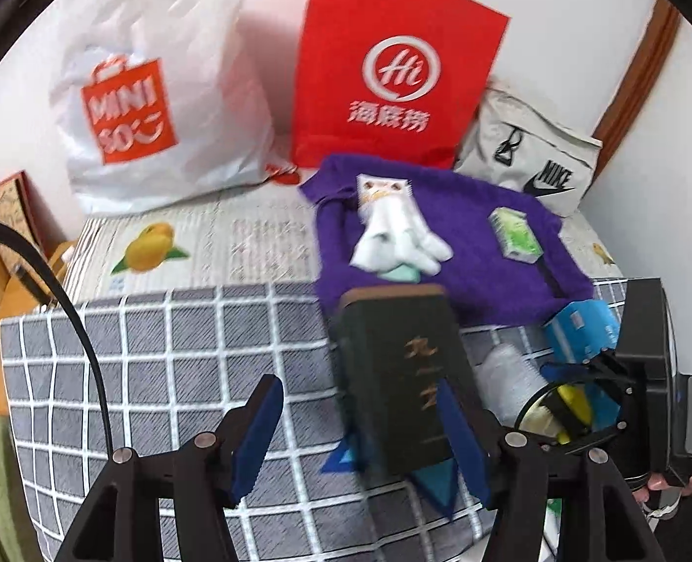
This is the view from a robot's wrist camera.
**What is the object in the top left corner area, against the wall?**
It is a white plastic bag with a red-orange logo on it.

**Given the point at (256, 120) and the purple towel @ (488, 252), return the one farther from the camera.**
purple towel @ (488, 252)

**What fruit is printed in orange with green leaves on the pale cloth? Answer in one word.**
Orange

**Let me know the depth of the Nike bag @ (536, 163). Use mm. Just the number.**
373

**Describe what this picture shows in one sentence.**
Black gripper fingers reach over a table with a grey checked cloth, where a dark box, a purple cloth and other small items lie in front of several bags standing by the wall.

